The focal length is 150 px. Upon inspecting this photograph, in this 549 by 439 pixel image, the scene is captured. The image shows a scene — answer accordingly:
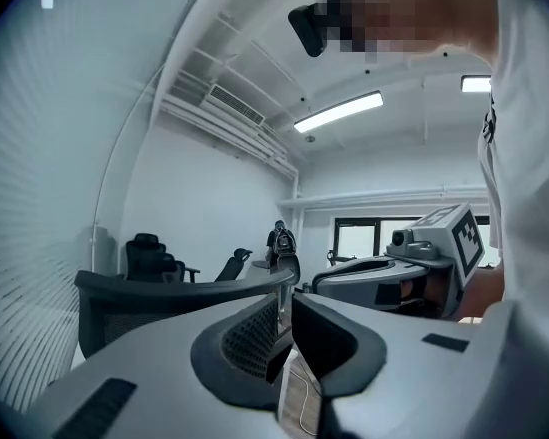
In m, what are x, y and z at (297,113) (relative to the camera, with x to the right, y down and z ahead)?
(0.354, -1.730, 2.145)

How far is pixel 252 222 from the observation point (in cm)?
268.3

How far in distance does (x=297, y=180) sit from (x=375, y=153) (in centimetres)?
164.0

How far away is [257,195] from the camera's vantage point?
2764 mm

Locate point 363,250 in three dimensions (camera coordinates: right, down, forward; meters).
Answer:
(1.747, 0.614, 2.656)

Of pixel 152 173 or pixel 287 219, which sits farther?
pixel 287 219

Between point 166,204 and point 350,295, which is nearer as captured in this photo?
point 350,295

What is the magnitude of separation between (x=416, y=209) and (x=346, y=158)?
165.2 centimetres

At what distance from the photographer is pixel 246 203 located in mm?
2600

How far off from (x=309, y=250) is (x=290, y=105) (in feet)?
9.053

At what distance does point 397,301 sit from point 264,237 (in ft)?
9.207

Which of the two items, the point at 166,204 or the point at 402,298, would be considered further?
the point at 166,204

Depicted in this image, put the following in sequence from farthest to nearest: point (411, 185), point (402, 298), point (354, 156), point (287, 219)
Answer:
point (287, 219)
point (354, 156)
point (411, 185)
point (402, 298)

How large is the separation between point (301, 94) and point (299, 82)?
0.646 feet

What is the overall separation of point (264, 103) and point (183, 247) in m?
2.451

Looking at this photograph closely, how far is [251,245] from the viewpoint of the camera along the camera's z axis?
2.648m

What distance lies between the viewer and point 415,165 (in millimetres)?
1906

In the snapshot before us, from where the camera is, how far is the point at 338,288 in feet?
0.329

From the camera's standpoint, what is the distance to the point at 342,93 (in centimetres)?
161.3

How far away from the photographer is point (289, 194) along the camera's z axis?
346.7 centimetres

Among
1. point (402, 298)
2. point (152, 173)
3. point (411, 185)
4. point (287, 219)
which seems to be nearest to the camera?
point (402, 298)

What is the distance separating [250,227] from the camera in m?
2.642

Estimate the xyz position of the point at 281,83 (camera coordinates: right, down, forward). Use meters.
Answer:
(0.071, -1.904, 1.691)
